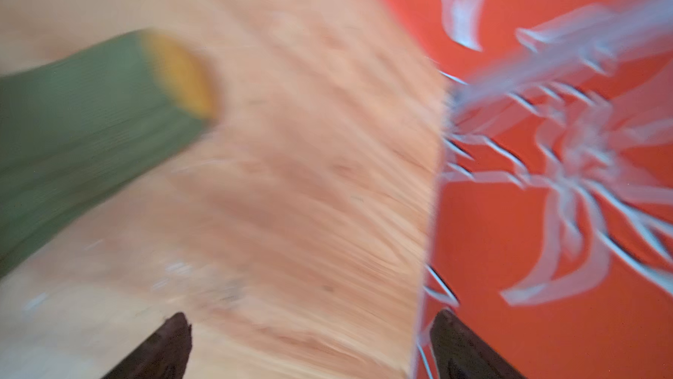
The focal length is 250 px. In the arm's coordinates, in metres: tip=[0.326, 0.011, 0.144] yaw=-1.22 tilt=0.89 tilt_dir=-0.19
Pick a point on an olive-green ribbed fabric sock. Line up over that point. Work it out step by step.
Olive-green ribbed fabric sock: pixel (67, 127)
Going straight down, the gripper lands at: (222, 286)
Gap right in the picture ≈ -0.109 m
Gap up in the picture ≈ 0.100 m
Picture right, in the arm's axes = (cos(yaw), sin(yaw)) = (cos(-1.22), sin(-1.22)) = (0.344, -0.939)
Picture up, in the arm's axes = (-sin(yaw), cos(yaw)) = (0.939, 0.344)
Move = gap right × picture right + gap up × picture up = -0.109 × (0.344, -0.939) + 0.100 × (0.939, 0.344) = (0.056, 0.137) m
Target = tip + move = (0.326, 0.011) + (0.056, 0.137) = (0.382, 0.148) m
Distance to move = √(0.056² + 0.137²) = 0.148 m
Already lined up (within 0.02 m)? 0.148 ≥ 0.02, so no
